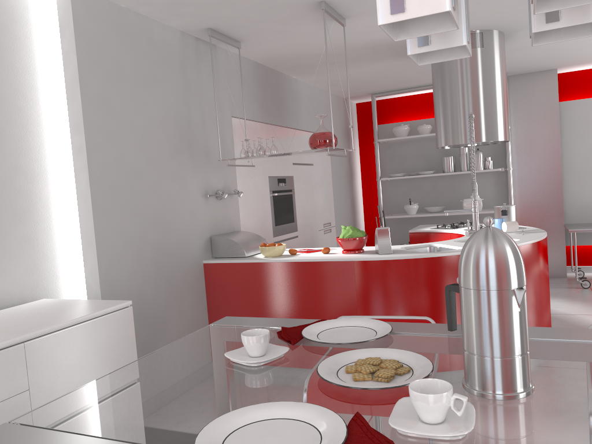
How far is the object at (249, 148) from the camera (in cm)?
389.5
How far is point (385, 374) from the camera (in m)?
0.93
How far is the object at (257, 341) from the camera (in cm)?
111.3
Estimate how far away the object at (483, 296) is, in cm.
86.1
